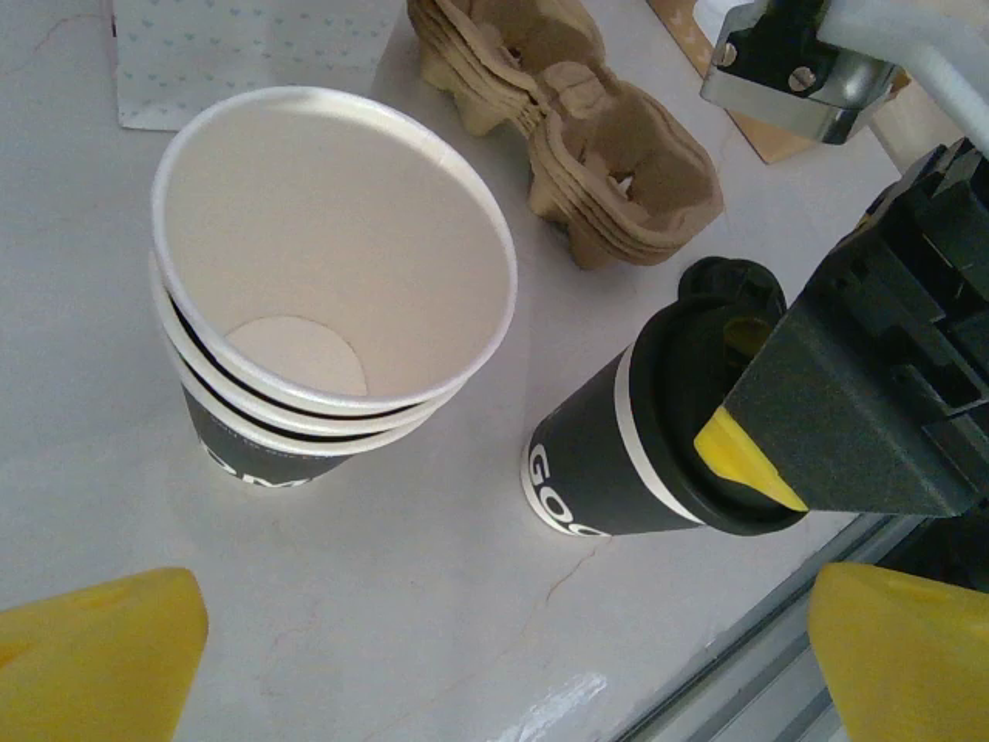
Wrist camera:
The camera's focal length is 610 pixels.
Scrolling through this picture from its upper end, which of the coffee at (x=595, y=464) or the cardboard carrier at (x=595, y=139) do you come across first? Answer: the cardboard carrier
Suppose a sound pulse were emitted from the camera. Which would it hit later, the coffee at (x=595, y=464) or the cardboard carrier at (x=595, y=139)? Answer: the cardboard carrier
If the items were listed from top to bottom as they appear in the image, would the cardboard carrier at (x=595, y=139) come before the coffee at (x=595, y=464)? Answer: yes
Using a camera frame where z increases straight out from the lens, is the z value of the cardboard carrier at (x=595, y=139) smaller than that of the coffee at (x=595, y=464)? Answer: no
